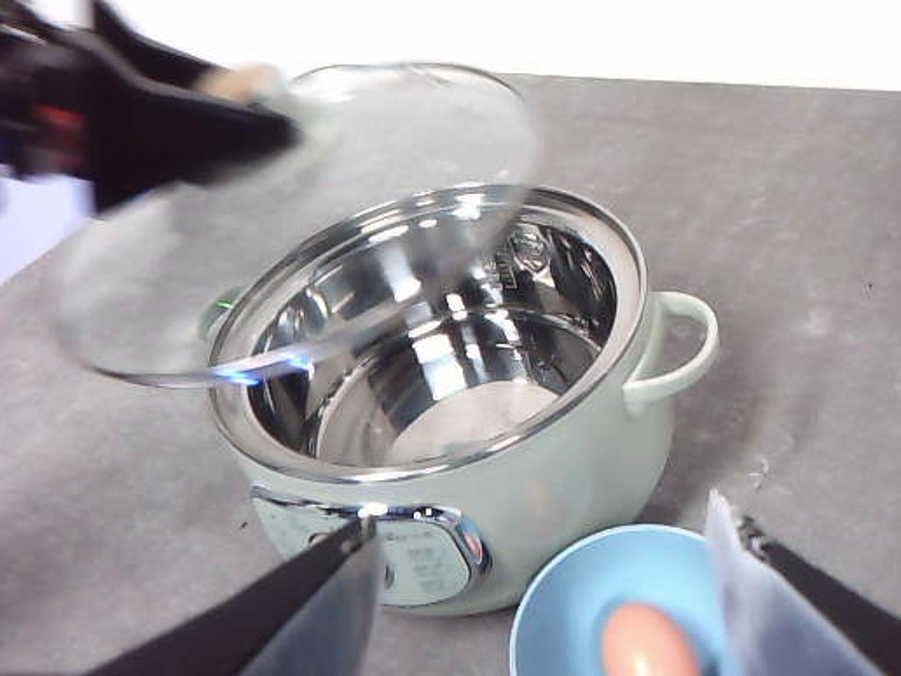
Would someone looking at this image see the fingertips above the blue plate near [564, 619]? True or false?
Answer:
true
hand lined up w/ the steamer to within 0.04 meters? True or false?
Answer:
false
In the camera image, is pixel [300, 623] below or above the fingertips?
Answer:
below
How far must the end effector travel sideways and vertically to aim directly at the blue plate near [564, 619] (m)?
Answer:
0.007 meters to the right and 0.178 meters down
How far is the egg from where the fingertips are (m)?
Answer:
roughly 0.252 meters
